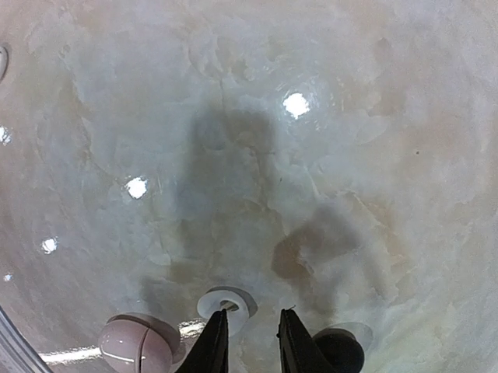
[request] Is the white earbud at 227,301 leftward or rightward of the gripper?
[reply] left
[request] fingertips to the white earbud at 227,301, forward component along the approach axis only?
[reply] 3.3 centimeters
